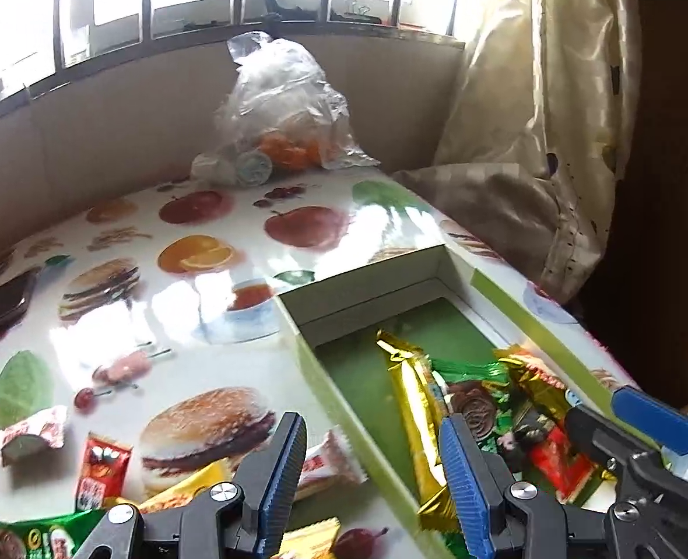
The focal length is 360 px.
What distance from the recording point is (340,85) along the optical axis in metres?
0.555

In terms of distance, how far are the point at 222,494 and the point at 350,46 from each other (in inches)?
25.15

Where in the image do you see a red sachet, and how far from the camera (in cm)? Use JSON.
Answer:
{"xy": [101, 471], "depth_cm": 14.4}

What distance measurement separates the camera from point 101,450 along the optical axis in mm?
155

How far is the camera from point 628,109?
16.68 inches

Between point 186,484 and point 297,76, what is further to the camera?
point 297,76

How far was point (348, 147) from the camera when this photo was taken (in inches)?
17.15

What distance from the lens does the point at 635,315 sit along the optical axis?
0.673 metres

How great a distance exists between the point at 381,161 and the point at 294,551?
0.652 metres

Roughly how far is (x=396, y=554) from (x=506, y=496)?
0.366 ft

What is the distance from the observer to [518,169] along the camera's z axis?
0.568 m

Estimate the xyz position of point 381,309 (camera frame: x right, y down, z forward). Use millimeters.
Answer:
(28, 22, 270)

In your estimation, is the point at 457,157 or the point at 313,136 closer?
the point at 313,136

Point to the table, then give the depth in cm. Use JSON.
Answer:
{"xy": [314, 250], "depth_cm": 33.3}

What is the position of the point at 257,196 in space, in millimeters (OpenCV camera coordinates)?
(-106, -104, 425)

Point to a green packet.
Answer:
(31,547)

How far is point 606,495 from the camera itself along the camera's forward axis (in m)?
0.147

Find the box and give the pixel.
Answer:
[349, 407]

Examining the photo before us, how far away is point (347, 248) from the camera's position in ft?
1.104

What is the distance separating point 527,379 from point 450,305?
9.3 centimetres

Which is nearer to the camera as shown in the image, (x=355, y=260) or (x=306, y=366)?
(x=306, y=366)
